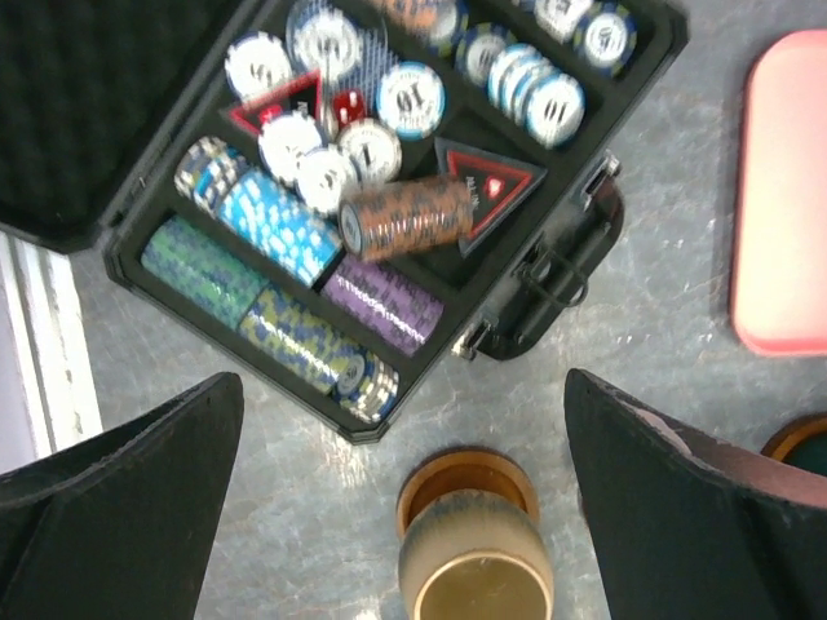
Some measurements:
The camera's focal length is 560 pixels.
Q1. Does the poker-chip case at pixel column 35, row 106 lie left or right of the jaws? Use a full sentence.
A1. Compared with the jaws, the poker-chip case is off to the left.

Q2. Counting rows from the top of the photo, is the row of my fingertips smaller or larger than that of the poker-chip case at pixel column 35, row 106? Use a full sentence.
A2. The row number is larger for the fingertips.

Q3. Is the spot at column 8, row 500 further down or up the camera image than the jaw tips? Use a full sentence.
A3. In the camera image, the spot at column 8, row 500 appears further down.

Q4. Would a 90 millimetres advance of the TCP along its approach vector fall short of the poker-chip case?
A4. Yes

